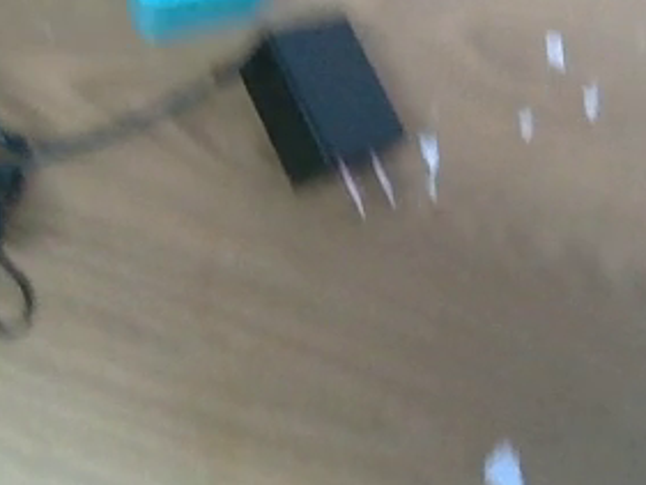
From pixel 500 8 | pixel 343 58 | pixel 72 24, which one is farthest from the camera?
pixel 500 8

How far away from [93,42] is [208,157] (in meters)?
0.057

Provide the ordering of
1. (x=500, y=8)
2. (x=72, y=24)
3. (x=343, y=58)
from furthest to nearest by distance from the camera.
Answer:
(x=500, y=8) → (x=72, y=24) → (x=343, y=58)

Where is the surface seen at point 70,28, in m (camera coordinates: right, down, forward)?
(-0.087, -0.074, 0.302)

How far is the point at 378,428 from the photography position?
289 mm

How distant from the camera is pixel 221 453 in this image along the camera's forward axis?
28.0 centimetres

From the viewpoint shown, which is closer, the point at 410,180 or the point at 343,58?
the point at 343,58

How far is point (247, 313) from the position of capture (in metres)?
0.290

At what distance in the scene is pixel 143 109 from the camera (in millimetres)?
300

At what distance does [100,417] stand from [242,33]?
5.38 inches

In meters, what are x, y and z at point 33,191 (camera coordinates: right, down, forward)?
(-0.094, -0.016, 0.288)

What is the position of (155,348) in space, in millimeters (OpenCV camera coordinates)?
(-53, 33, 284)

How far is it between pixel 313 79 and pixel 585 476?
15.2 centimetres

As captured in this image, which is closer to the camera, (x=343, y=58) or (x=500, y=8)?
(x=343, y=58)

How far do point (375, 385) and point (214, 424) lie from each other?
52 millimetres

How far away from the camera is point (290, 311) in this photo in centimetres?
29.3

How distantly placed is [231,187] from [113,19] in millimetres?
73

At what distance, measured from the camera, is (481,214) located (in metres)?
0.309

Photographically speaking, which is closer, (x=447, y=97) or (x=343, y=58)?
(x=343, y=58)

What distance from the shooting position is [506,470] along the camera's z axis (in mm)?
291

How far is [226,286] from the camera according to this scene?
0.291 m

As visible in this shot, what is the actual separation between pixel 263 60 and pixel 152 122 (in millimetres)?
46

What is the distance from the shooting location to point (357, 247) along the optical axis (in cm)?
30.0
